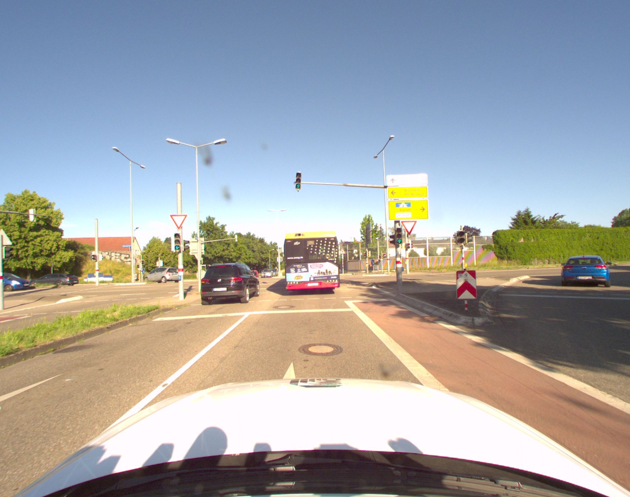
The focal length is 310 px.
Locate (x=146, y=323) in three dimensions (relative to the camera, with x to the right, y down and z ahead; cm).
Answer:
(-478, 211, 869)

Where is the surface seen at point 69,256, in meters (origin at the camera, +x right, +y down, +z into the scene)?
(-34.90, 1.14, 43.89)

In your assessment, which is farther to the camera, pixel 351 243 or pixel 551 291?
pixel 351 243

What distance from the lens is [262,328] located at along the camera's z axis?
23.7ft

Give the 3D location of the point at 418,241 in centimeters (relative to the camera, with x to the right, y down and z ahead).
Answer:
(1648, -106, 5014)

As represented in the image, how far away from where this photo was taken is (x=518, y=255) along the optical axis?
160 feet

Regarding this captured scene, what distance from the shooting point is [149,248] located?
52936 mm

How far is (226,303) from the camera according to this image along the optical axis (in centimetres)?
1271

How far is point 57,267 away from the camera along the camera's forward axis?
4428cm

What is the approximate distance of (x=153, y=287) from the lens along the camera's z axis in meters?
25.2

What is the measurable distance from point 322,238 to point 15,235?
1774 inches

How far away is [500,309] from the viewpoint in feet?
30.8

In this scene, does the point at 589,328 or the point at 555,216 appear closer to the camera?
the point at 589,328

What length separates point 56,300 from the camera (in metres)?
16.4

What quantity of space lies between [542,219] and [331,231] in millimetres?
63671

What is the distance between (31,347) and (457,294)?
31.1ft

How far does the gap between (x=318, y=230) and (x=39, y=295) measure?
20.7 metres

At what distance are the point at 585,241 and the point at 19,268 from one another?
83292mm

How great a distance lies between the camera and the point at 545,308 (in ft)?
30.5

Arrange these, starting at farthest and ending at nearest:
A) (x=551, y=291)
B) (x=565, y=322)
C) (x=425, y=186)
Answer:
1. (x=425, y=186)
2. (x=551, y=291)
3. (x=565, y=322)

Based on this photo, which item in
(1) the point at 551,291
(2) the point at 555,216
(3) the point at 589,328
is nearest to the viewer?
(3) the point at 589,328

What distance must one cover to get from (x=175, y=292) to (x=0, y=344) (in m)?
13.6
